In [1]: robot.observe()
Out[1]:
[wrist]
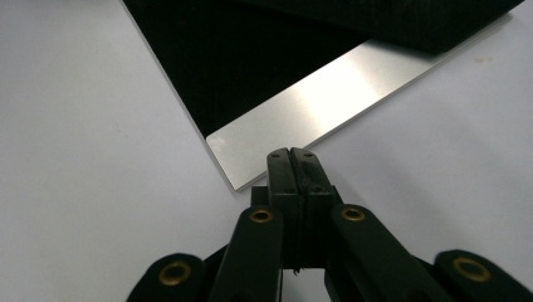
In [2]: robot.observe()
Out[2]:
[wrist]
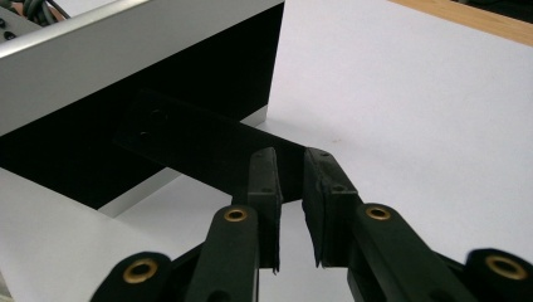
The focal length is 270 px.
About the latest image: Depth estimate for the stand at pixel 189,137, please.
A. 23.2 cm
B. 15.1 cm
B
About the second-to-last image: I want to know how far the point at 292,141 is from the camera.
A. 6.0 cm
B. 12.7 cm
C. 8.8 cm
B
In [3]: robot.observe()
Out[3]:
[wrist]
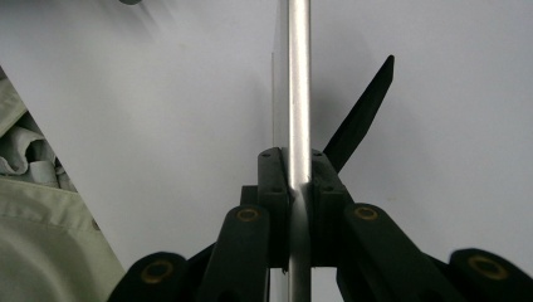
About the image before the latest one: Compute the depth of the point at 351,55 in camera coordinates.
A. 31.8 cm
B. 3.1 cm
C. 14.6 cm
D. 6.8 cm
A
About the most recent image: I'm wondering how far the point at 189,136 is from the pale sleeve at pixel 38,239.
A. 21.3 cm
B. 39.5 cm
A
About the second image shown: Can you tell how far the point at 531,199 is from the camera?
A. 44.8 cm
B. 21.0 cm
B
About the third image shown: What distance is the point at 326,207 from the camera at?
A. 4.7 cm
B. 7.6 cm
B
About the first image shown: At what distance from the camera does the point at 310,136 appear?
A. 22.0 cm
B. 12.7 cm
B
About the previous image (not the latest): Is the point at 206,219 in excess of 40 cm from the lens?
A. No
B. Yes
A
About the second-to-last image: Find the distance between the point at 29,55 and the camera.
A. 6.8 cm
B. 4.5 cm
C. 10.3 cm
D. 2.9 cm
C
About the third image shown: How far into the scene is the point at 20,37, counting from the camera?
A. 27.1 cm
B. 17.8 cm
A
